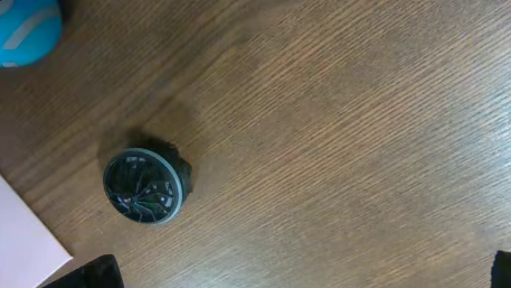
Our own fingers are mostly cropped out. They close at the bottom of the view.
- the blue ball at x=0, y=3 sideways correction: 14.4 centimetres left
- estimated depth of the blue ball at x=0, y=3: 17.4 centimetres
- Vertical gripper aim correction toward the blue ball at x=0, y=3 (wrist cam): up
